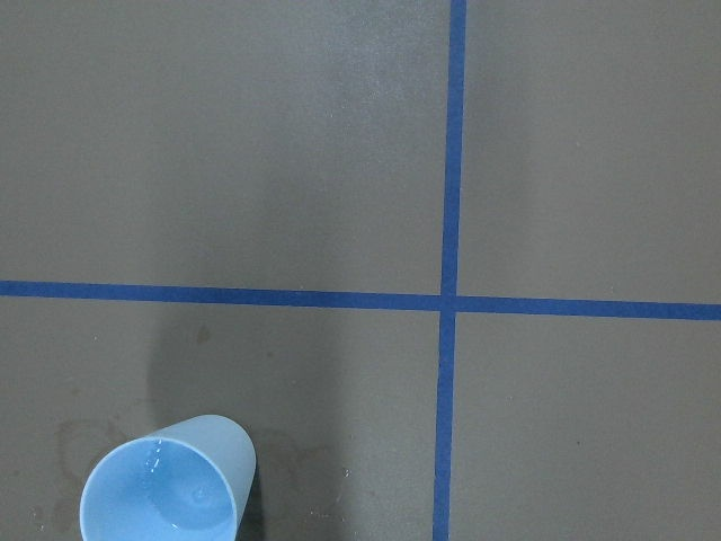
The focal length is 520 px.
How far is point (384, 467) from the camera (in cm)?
32.6
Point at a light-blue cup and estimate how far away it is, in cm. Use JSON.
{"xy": [176, 484], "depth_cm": 32.0}
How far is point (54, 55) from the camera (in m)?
0.34
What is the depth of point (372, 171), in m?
0.33
